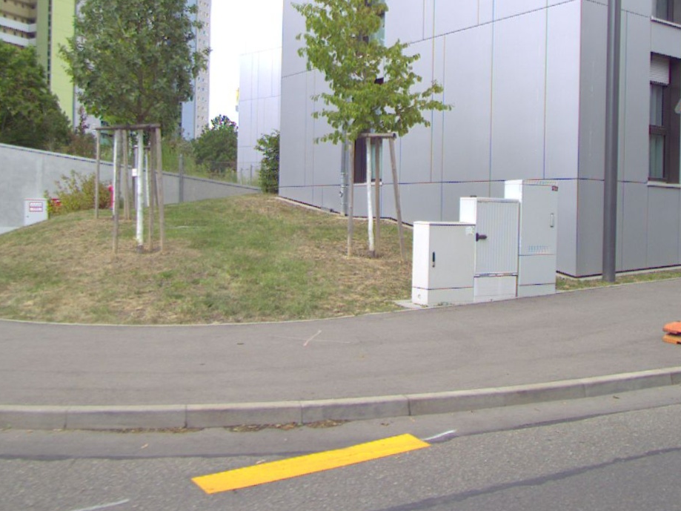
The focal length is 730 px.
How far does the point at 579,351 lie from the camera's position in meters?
6.81

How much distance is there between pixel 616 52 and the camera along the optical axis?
1251 centimetres

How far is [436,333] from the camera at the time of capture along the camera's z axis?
24.2 feet

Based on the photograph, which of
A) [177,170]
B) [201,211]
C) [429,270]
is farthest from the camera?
[177,170]

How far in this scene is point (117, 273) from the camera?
964 centimetres

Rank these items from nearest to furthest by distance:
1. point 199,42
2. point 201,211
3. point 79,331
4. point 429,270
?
point 79,331
point 429,270
point 199,42
point 201,211

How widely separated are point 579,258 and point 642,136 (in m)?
2.65

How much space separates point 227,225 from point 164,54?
3.42m

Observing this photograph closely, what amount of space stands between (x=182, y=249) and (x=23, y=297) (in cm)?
264

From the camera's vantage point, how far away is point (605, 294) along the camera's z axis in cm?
996

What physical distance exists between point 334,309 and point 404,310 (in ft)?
2.71

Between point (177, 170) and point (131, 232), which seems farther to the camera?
point (177, 170)

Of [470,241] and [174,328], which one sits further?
[470,241]

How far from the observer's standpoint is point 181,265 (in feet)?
33.4

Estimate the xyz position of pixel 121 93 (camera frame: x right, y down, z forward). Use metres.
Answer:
(-3.55, -2.51, 11.51)

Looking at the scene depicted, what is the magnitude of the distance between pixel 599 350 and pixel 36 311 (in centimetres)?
600

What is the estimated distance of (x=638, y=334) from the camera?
7.61m

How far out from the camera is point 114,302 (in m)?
8.46

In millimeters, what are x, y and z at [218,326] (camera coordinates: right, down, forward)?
(-1243, 687, 7369)

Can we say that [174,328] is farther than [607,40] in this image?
No

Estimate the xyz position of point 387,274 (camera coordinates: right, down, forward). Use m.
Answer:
(0.67, 0.26, 10.58)

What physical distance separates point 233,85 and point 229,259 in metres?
39.5

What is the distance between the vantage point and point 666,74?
13689mm
